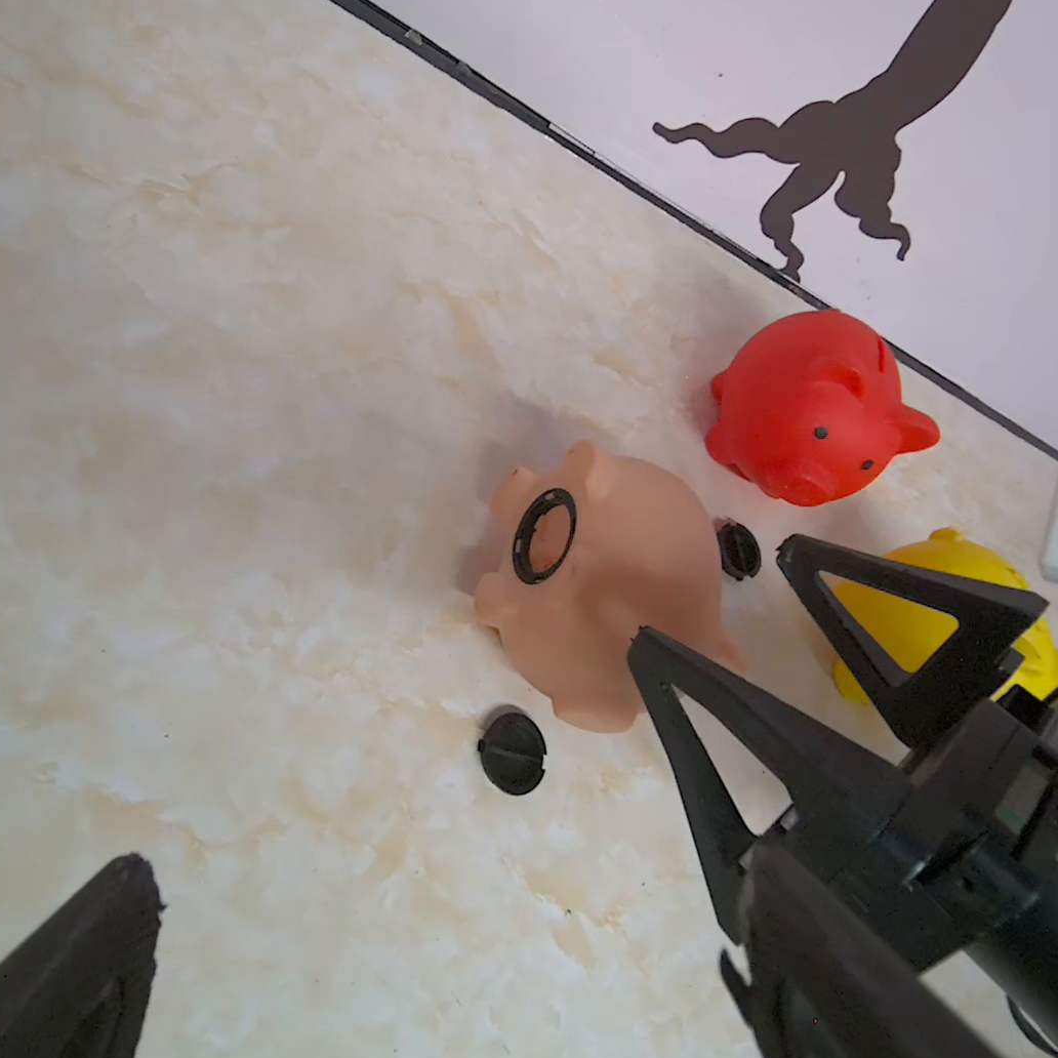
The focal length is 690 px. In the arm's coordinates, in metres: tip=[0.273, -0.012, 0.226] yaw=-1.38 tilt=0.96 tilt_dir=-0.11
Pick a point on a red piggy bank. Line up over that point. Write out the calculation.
Red piggy bank: pixel (814, 425)
Where the gripper would land: (229, 862)
Gap right in the picture ≈ 0.294 m
Gap up in the picture ≈ 0.215 m
Picture right, in the arm's axes = (cos(yaw), sin(yaw)) = (cos(-1.38), sin(-1.38)) = (0.190, -0.982)
Picture up, in the arm's axes = (-sin(yaw), cos(yaw)) = (0.982, 0.190)
Move = gap right × picture right + gap up × picture up = 0.294 × (0.190, -0.982) + 0.215 × (0.982, 0.190) = (0.267, -0.248) m
Target = tip + move = (0.273, -0.012) + (0.267, -0.248) = (0.540, -0.260) m
Length of the move = √(0.267² + (-0.248)²) = 0.364 m
Already lined up (within 0.02 m)? 0.364 ≥ 0.02, so no
